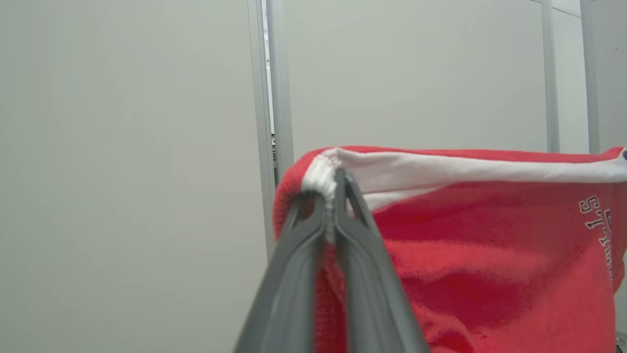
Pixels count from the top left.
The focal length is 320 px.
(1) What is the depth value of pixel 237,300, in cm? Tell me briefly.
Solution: From the viewpoint of this photo, pixel 237,300 is 65.8 cm away.
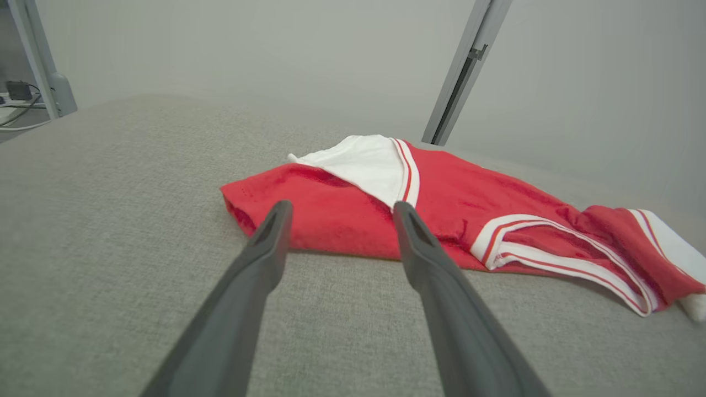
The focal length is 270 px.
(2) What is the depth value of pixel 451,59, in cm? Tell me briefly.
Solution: From the viewpoint of this photo, pixel 451,59 is 61.0 cm away.
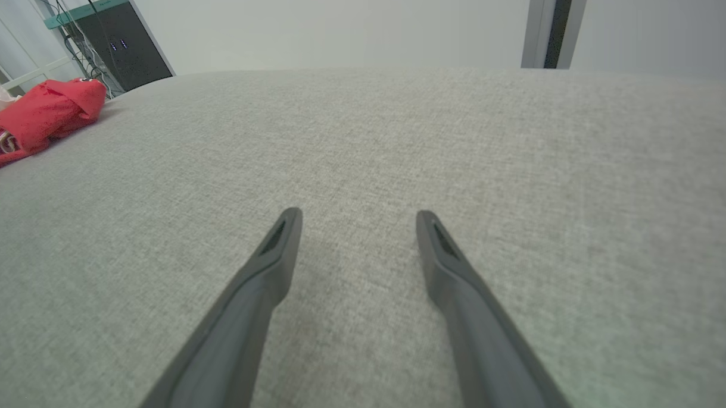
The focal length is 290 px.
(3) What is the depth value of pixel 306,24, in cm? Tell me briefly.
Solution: From the viewpoint of this photo, pixel 306,24 is 58.4 cm away.
